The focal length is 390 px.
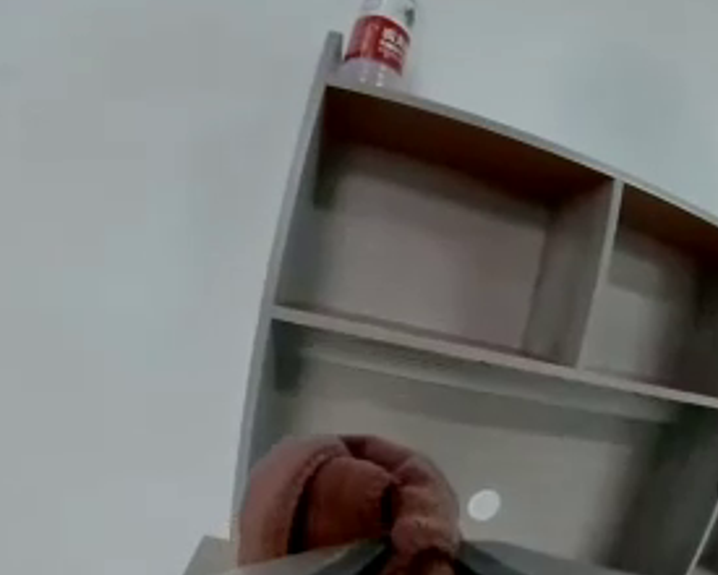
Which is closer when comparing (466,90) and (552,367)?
(552,367)

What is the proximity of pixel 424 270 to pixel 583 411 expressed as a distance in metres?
0.310

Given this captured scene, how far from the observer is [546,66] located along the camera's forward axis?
0.487m

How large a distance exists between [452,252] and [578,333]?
18.3 centimetres

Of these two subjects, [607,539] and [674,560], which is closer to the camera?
[674,560]

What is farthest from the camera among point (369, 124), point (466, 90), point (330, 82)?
point (466, 90)

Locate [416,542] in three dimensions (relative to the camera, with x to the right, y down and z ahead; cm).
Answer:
(1.4, 6.7, 9.0)

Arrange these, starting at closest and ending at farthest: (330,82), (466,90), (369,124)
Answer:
(330,82)
(369,124)
(466,90)

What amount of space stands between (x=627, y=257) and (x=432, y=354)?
32.5cm

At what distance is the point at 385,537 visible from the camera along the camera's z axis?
0.316 ft

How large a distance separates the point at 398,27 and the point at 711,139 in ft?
1.813

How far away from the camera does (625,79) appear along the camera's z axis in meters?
0.493

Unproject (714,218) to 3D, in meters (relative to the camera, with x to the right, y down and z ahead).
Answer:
(0.412, -0.097, 0.361)

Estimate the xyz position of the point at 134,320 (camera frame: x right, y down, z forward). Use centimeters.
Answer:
(-28.4, 3.5, 46.9)

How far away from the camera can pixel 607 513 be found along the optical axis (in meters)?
0.492

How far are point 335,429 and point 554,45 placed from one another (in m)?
0.611

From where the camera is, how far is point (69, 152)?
18.51 inches

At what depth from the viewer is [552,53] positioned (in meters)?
0.488

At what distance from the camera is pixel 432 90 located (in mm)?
480

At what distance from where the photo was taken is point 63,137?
0.470 metres

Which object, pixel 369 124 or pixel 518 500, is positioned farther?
pixel 518 500

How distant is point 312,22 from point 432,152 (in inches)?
9.43

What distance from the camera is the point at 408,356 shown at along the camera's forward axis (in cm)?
47.4
